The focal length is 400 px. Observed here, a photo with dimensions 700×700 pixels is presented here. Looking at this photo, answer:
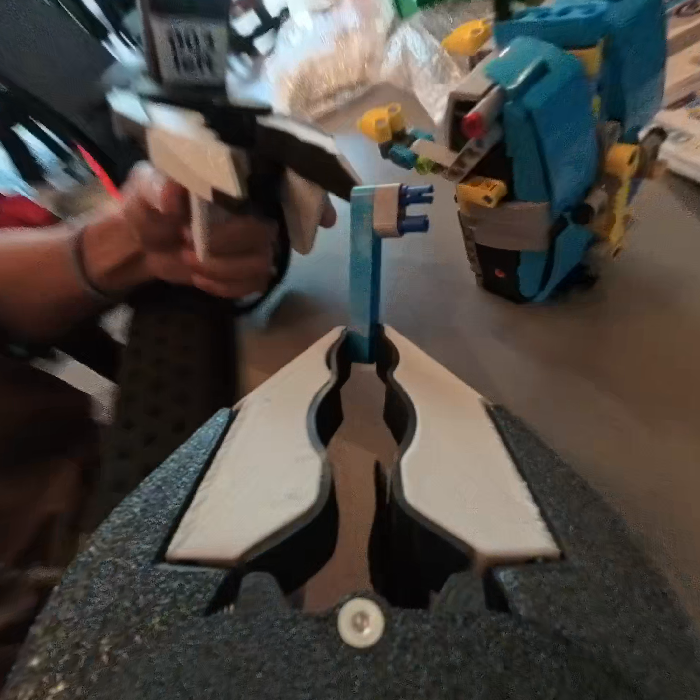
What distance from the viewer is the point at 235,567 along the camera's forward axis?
0.201 feet

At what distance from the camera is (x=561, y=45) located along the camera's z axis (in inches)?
5.26

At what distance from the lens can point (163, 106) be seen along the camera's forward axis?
204 mm

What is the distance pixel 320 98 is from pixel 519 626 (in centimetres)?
49.6

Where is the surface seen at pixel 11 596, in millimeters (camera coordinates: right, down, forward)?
(-227, 168, 267)

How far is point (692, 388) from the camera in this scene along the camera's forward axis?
161 mm

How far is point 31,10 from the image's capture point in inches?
43.09

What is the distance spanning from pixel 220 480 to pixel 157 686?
0.034 meters

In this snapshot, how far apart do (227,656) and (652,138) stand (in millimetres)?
205

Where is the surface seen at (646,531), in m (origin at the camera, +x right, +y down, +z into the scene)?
(0.113, 0.070, 0.141)

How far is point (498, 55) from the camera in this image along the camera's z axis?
0.444 ft

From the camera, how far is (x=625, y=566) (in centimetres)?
5.8

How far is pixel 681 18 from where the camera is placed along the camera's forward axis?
29.1 cm

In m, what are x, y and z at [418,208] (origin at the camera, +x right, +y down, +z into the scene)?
(0.052, -0.103, 0.299)

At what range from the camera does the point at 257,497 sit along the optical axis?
0.237 feet
